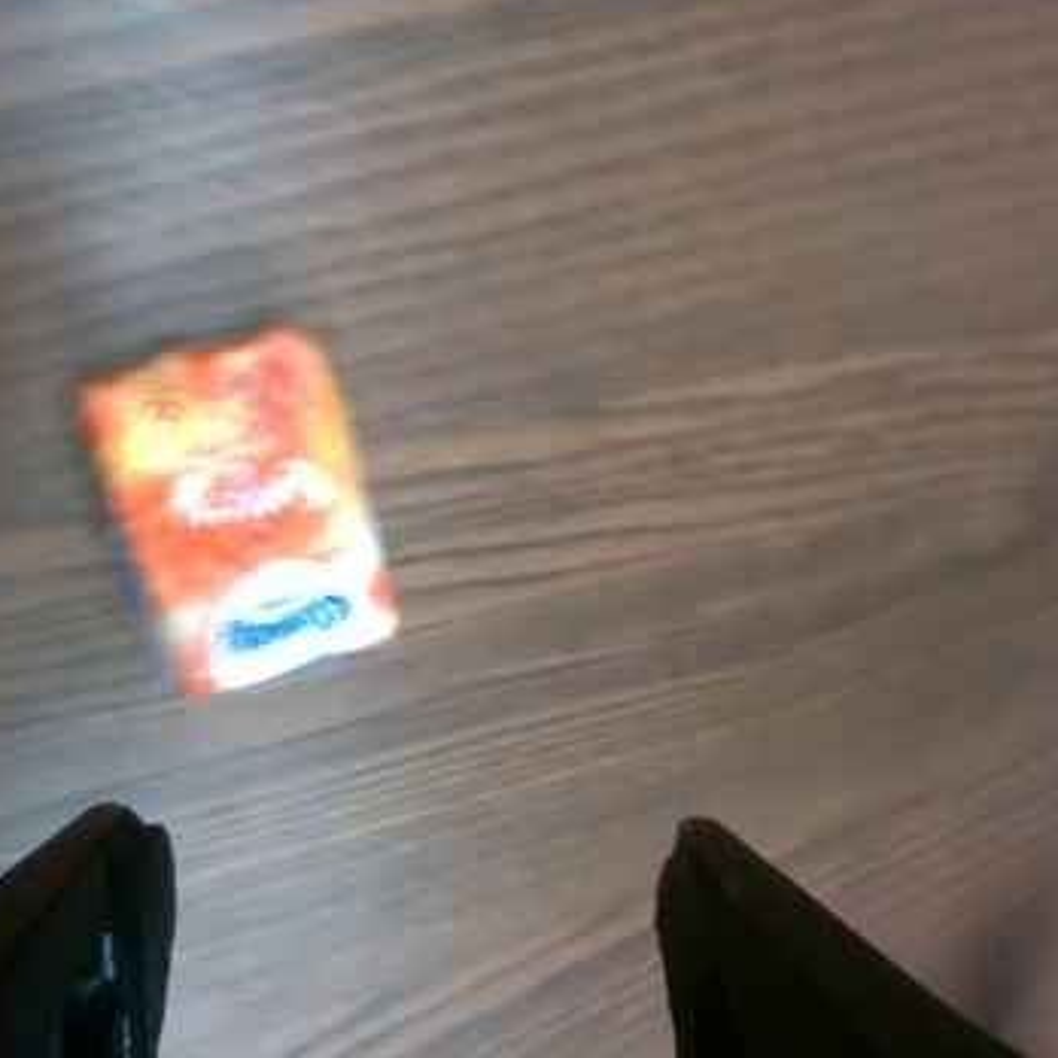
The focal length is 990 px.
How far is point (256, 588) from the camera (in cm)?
21.5
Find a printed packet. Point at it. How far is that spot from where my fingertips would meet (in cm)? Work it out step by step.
Where the fingertips would meet: at (397, 863), depth ≈ 9.5 cm
Printed packet: at (217, 430), depth ≈ 20.3 cm
Forward = object depth − fingertip depth = 20.3 − 9.5 = 10.8 cm
Right of the fingertips ≈ -3.8 cm
Down from the fingertips ≈ -5.1 cm
Total distance = √(forward² + right² + down²) = √(10.8² + (-3.8)² + (-5.1)²) = 12.5 cm
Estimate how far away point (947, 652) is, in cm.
33.8
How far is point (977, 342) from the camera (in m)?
0.307
